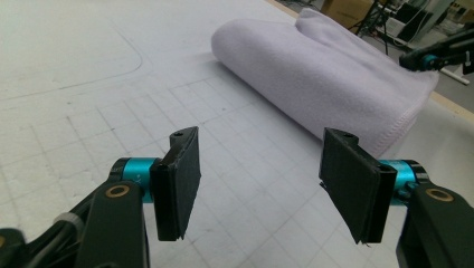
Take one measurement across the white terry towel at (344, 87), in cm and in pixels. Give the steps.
Physical size ≈ 18.8 cm
Opposite edges: (223, 25), (413, 123)
Size in pixels = √((413 - 223)² + (123 - 25)²) = 214 px
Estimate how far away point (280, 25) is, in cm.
27.2
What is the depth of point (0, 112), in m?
0.153
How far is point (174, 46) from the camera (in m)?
0.266
